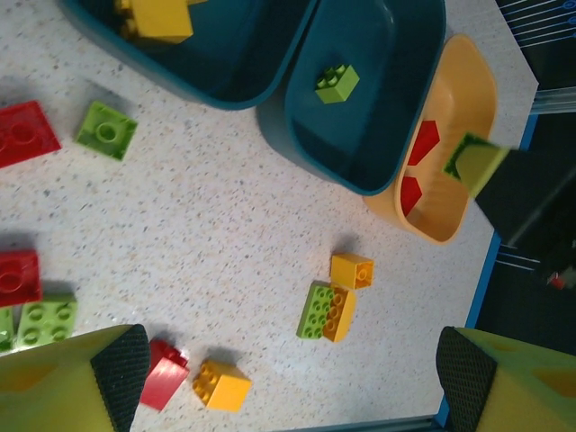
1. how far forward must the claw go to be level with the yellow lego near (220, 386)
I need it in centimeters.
14.4 centimeters
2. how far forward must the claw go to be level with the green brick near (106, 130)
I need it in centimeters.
17.2 centimeters
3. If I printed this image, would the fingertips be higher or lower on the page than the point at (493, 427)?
higher
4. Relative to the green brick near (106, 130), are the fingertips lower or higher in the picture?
lower
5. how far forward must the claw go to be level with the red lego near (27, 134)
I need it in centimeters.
14.3 centimeters
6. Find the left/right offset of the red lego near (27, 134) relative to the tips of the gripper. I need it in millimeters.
165 millimeters to the left
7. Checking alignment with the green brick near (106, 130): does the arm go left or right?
left
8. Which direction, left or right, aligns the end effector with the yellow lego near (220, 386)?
left
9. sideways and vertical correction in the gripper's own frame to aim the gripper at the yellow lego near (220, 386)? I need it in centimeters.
6.5 centimeters to the left, 21.1 centimeters down
